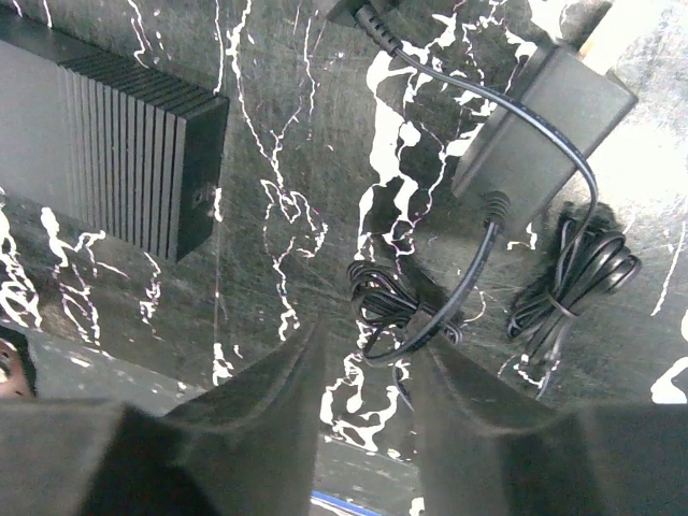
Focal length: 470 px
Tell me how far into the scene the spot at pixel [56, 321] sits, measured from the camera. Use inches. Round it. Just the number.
12
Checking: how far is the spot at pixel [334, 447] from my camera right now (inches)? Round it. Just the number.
11
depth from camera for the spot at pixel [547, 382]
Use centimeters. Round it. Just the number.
21
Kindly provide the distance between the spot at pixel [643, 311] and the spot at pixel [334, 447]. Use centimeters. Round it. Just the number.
19
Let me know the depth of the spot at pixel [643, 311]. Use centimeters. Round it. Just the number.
18
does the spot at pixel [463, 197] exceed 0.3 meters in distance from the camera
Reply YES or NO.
NO
